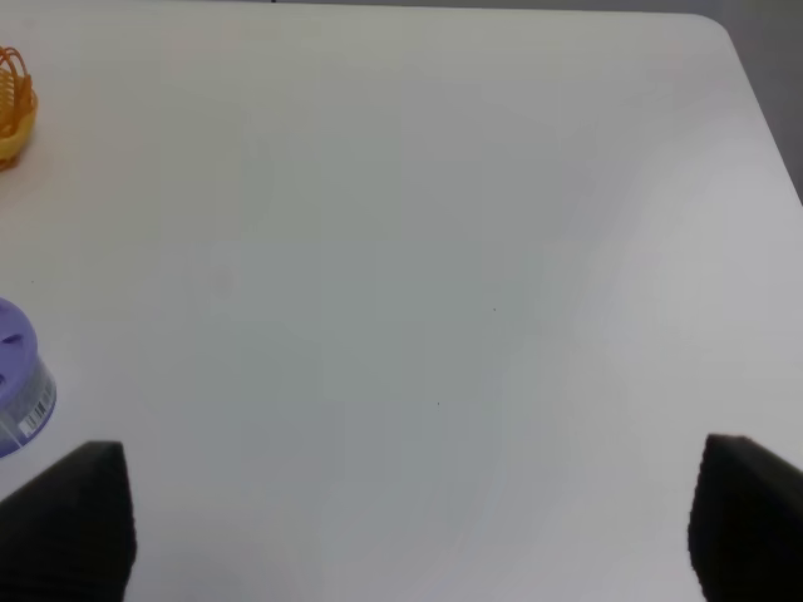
side shift to align with the round purple-lidded jar at pixel (18,376)	17.3 cm to the left.
